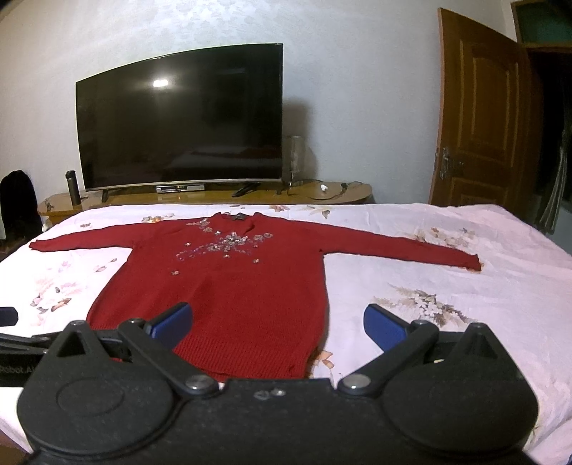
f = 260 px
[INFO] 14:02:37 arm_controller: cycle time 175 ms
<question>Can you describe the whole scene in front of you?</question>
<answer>A long-sleeved top is spread out flat on a light, flower-patterned sheet, with my gripper in the foreground. Behind it, a large dark television stands on a wooden surface against a pale wall. A brown wooden door stands open on the right.</answer>
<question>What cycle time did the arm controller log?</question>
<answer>175 ms</answer>
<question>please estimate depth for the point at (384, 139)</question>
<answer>The depth is 1.43 meters.</answer>
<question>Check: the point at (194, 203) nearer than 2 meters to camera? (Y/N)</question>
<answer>Y</answer>
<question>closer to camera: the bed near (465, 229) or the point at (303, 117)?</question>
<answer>The bed near (465, 229) is closest.</answer>
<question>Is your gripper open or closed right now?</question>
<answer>My gripper is open, with a wide gap between its two fingers.</answer>
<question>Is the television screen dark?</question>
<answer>Yes, it's dark.</answer>
